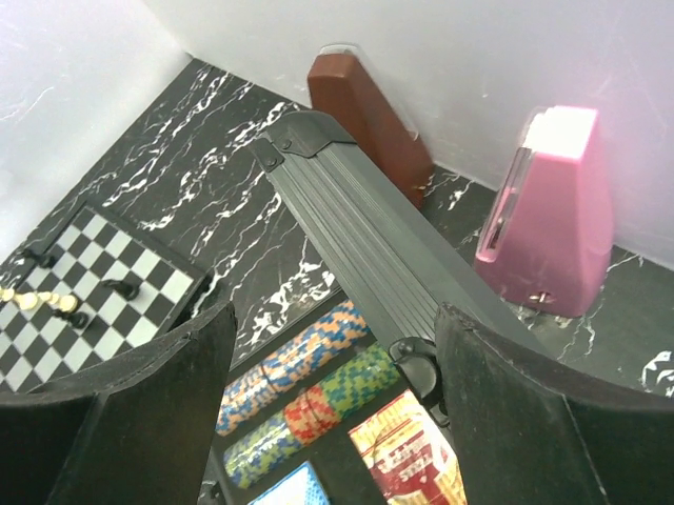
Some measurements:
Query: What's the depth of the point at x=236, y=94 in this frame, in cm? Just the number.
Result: 68.4
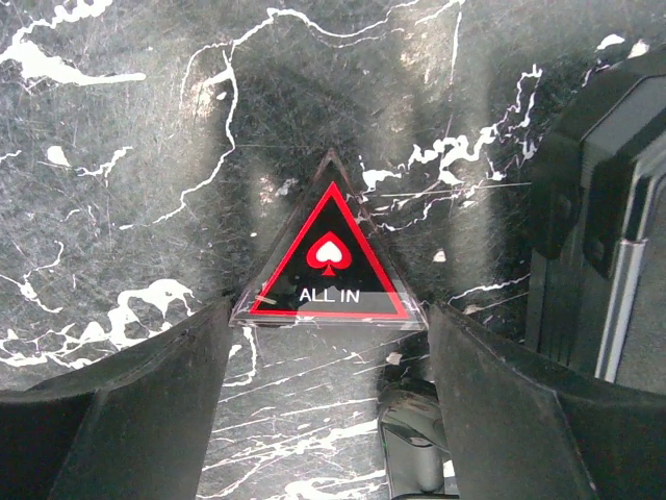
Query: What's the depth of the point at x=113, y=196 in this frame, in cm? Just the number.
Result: 13.0
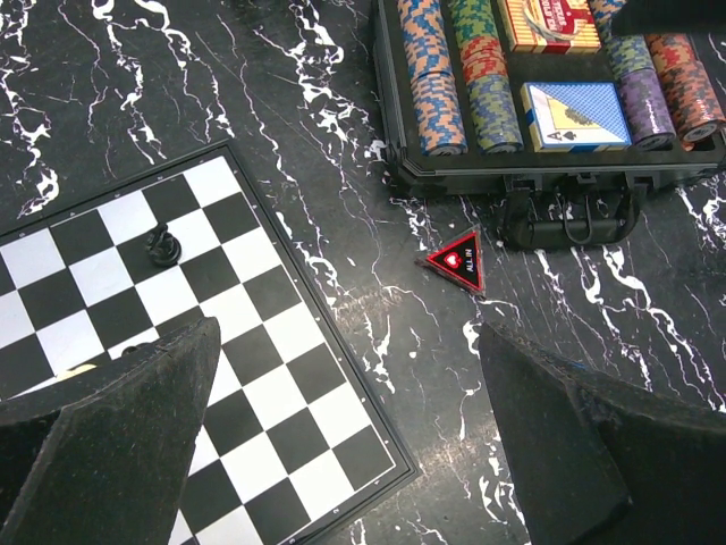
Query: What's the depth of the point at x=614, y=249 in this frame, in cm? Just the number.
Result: 43.6
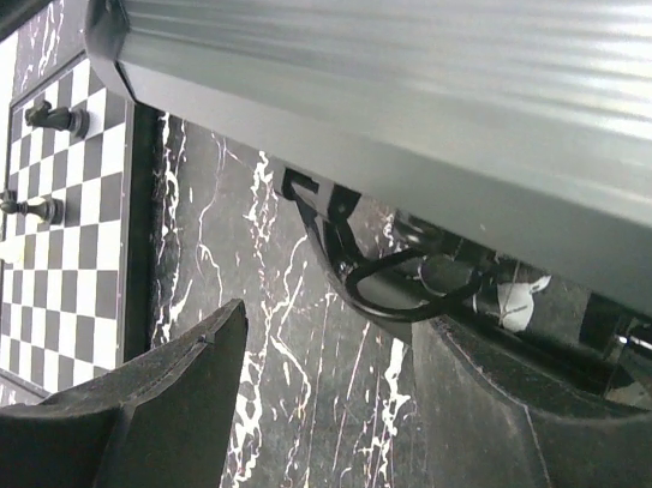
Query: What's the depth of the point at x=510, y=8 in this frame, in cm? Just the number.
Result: 7.2
